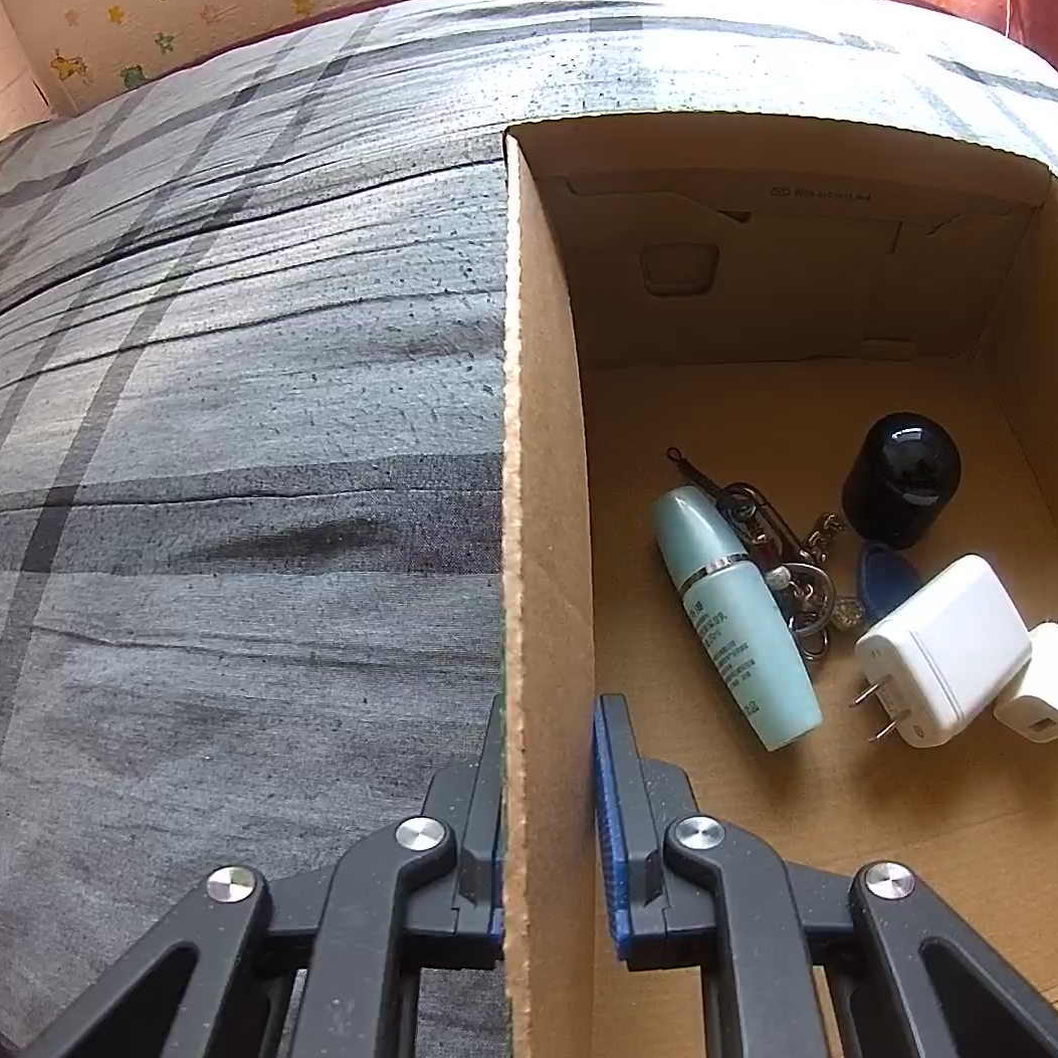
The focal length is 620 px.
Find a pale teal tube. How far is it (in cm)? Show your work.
Position in the image: (727, 602)
Edges: (697, 633), (771, 595)
Size in pixels = √((771 − 697)² + (633 − 595)²) = 83 px
Real size ≈ 2.5 cm
Distance = focal length × real size ÷ size in pixels = 620 × 2.5 ÷ 83 = 18.7 cm
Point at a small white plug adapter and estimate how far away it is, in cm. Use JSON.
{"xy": [945, 651], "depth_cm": 15.4}
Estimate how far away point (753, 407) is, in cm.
23.8
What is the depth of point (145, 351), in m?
0.313
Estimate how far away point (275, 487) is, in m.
0.247
